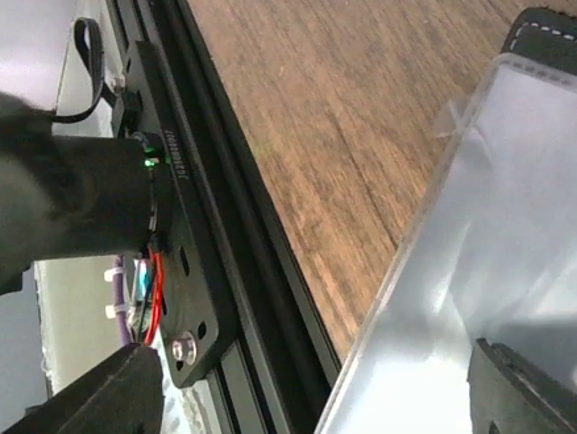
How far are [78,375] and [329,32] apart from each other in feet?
1.526

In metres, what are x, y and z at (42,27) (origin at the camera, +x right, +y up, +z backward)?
(-0.246, 0.190, -0.511)

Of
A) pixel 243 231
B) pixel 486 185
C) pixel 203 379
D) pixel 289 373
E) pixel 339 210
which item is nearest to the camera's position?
pixel 486 185

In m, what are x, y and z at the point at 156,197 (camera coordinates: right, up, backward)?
(-0.065, 0.010, -0.257)

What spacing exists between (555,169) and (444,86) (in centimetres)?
3.9

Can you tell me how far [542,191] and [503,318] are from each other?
2.8 cm

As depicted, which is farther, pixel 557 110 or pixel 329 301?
pixel 329 301

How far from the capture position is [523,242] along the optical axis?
0.104 meters

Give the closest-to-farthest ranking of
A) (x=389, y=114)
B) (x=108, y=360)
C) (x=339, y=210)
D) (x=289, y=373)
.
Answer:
(x=108, y=360)
(x=389, y=114)
(x=339, y=210)
(x=289, y=373)

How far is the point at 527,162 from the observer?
10.3 centimetres

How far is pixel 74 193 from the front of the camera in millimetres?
237

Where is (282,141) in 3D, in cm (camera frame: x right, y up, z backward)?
(-0.2, 2.8, -19.1)

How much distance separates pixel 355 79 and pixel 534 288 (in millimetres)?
83

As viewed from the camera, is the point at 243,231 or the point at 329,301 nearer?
the point at 329,301

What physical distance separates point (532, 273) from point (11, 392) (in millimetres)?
3378

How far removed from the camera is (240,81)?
0.218 metres

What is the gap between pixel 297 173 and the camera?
18.5cm

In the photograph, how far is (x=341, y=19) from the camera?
0.160 metres

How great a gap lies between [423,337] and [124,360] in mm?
71

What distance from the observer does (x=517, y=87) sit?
10.5 centimetres

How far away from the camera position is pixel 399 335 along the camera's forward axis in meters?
0.129

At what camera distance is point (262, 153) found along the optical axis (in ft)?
0.669

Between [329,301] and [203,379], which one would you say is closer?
[329,301]
